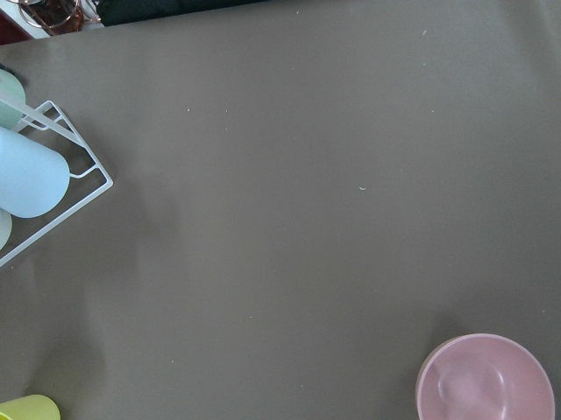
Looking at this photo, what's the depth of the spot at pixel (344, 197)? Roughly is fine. 481 mm
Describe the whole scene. A mostly empty grey surface is seen from above, with a pink bowl at the lower right and a white rack holding pastel cups at the left. Part of a yellow item shows in the bottom left corner, and a dark object and something glassy are at the top left.
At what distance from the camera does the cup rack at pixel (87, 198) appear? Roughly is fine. 476 mm
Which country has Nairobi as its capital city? Kenya
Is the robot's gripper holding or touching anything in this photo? No gripper is clearly visible, and nothing appears to be held.
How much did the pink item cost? Can't tell from the photo.
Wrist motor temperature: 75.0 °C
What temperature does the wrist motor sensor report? The wrist motor temperature is 75.0 °C.
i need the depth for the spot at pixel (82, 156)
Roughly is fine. 493 mm
